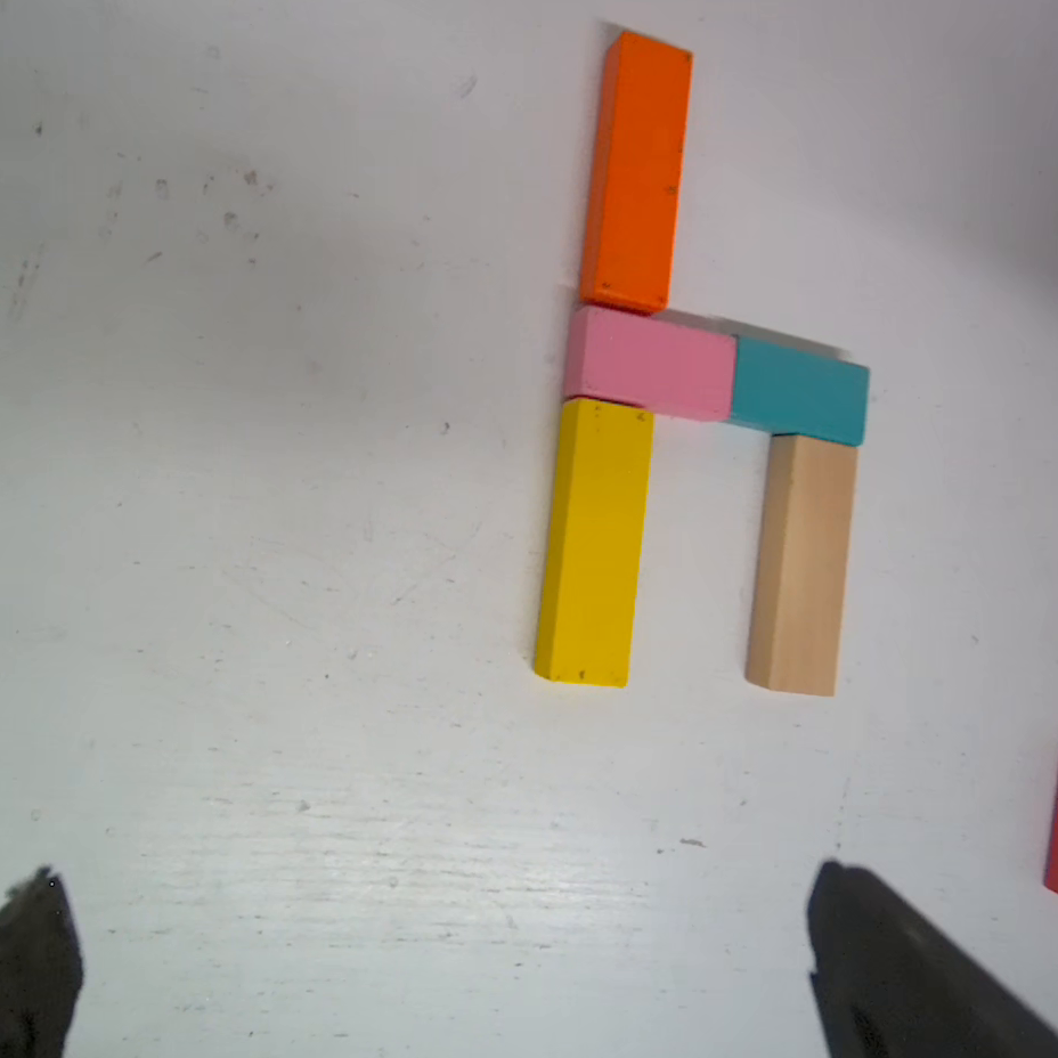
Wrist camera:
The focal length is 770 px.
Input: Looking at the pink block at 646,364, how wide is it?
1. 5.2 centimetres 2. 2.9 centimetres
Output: 2. 2.9 centimetres
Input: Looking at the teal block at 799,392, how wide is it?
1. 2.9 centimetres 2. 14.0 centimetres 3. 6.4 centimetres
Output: 1. 2.9 centimetres
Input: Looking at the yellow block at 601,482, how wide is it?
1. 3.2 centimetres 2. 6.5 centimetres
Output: 1. 3.2 centimetres
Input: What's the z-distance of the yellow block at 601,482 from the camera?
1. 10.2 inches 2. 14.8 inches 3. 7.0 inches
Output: 1. 10.2 inches
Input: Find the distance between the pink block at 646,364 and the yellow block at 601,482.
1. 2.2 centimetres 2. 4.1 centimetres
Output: 2. 4.1 centimetres
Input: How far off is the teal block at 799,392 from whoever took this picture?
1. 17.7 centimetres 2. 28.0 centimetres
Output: 2. 28.0 centimetres
